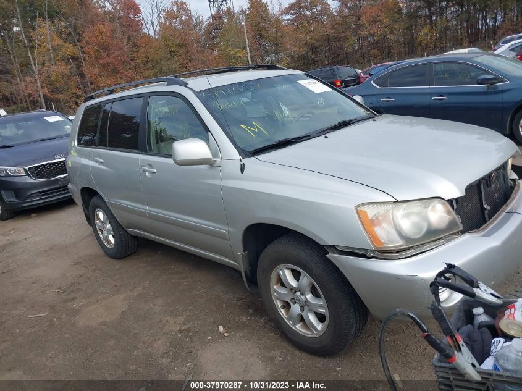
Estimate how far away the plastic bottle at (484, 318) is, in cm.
194.5
